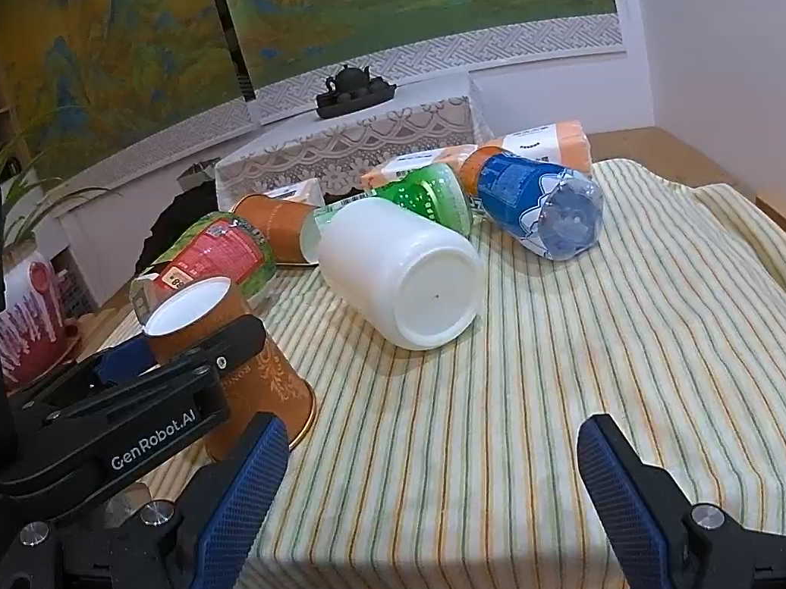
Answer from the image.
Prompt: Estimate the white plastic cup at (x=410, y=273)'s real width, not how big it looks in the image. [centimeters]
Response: 6.6 cm

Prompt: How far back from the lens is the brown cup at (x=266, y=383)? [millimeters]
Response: 216 mm

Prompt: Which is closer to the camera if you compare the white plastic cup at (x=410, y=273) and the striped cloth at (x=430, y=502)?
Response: the striped cloth

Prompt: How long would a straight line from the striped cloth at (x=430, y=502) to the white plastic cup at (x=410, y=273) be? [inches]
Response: 4.5 in

